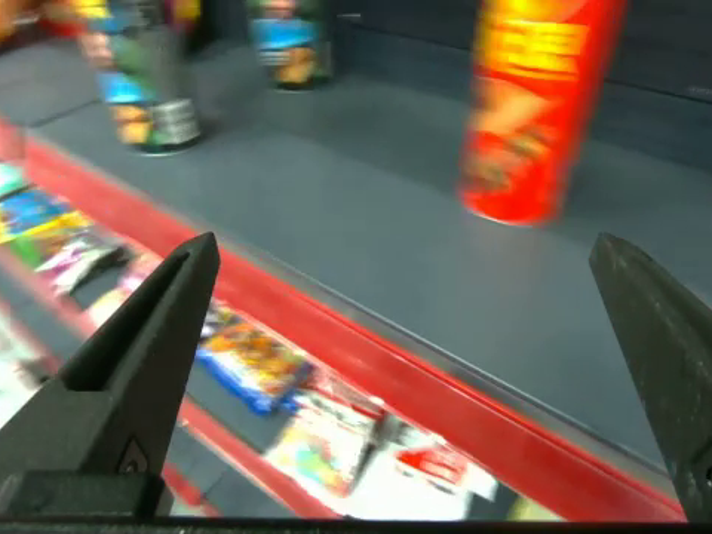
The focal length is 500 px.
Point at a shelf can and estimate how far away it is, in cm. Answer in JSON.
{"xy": [298, 34], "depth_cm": 48.4}
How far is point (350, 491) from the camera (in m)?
0.62
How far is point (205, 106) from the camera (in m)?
0.50
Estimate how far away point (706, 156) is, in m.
0.41
